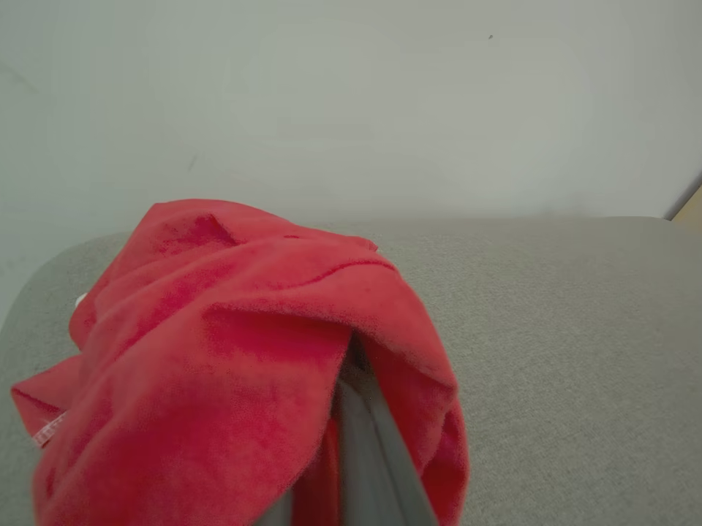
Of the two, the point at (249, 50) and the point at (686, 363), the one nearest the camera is the point at (686, 363).
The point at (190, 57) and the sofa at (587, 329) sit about 17.2 inches from each other.
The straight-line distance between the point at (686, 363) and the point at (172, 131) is 20.7 inches.
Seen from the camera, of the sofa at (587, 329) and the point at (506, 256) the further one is the point at (506, 256).
